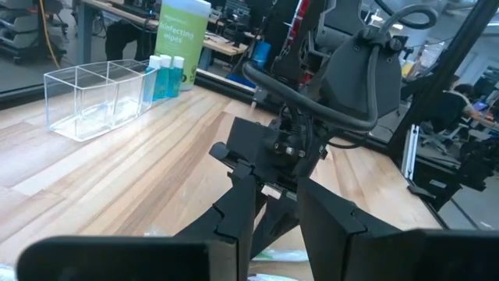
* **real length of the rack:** 17.0 centimetres
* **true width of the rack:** 11.1 centimetres
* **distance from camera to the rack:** 34.9 centimetres
